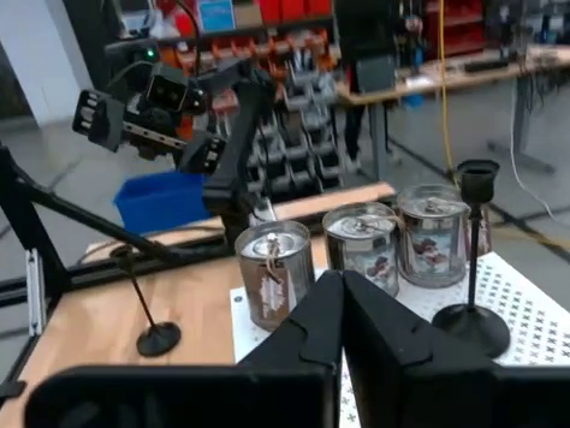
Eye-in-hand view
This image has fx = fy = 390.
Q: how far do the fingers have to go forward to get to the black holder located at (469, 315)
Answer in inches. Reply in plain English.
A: The approach depth from the fingertips to the black holder located at (469, 315) is about 8.0 in.
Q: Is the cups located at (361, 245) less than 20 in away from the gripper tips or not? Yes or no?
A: Yes
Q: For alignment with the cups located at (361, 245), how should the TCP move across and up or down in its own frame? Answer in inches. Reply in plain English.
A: Aligning the claw with the cups located at (361, 245) in the end effector's frame takes 1.9 in right and 4.0 in down.
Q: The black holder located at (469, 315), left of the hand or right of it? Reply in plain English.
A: In this image, the black holder located at (469, 315) sits on the gripper's right.
